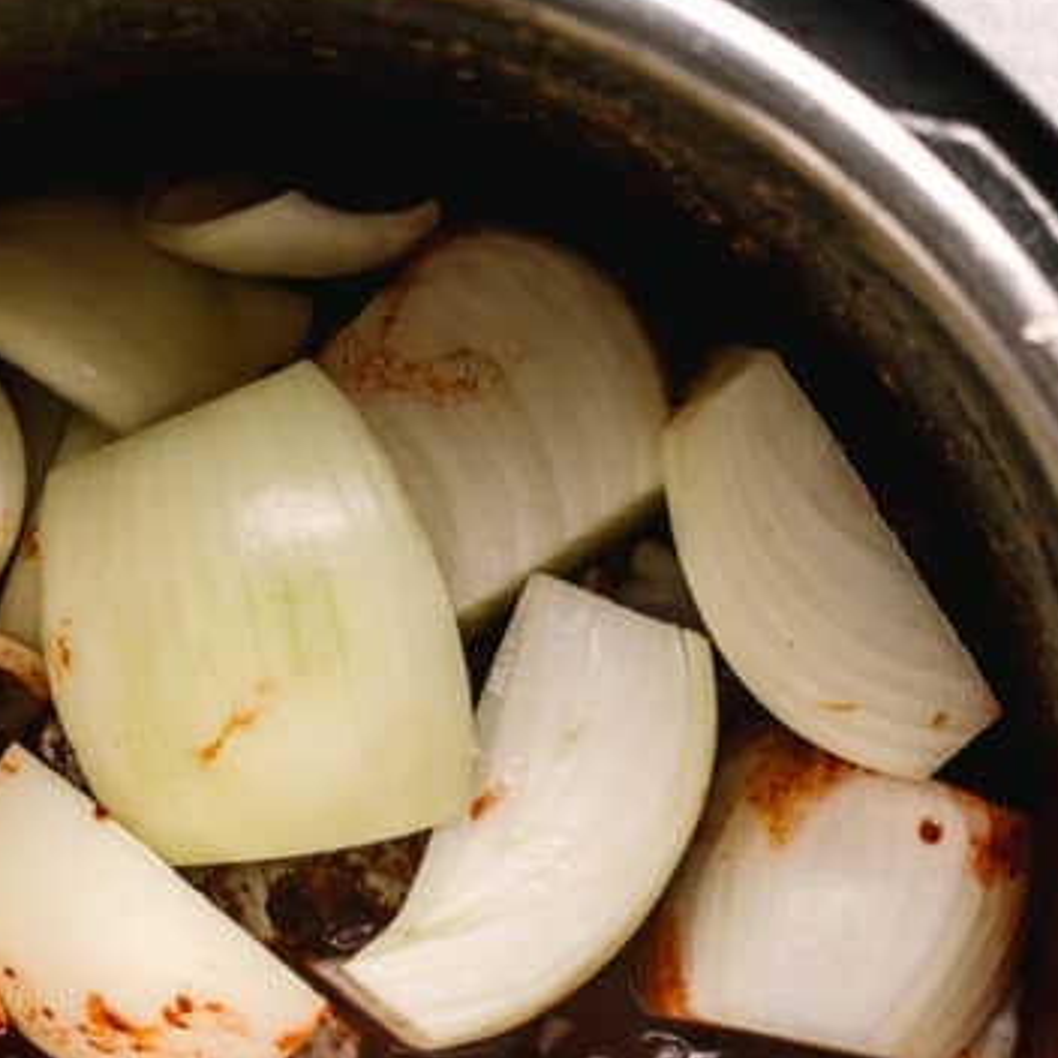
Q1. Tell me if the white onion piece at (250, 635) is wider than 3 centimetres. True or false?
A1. true

